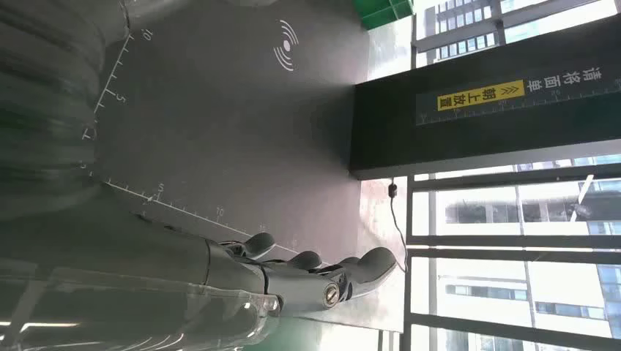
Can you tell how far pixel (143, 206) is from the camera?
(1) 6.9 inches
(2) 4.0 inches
1
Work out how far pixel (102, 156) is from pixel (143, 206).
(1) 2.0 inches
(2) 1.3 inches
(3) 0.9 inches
2
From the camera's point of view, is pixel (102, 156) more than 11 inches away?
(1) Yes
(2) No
2
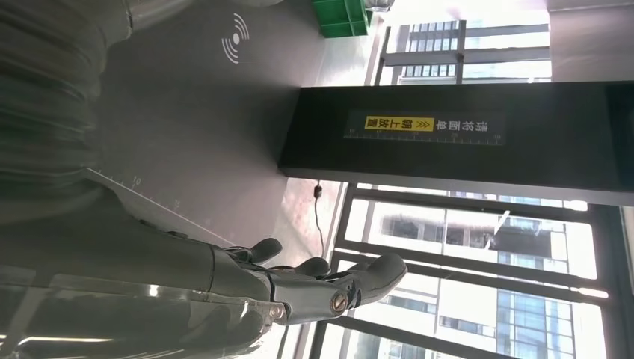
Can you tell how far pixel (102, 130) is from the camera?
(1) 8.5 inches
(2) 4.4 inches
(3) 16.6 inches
1
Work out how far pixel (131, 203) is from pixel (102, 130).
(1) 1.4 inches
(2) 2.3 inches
2
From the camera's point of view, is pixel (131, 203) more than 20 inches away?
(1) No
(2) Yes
1
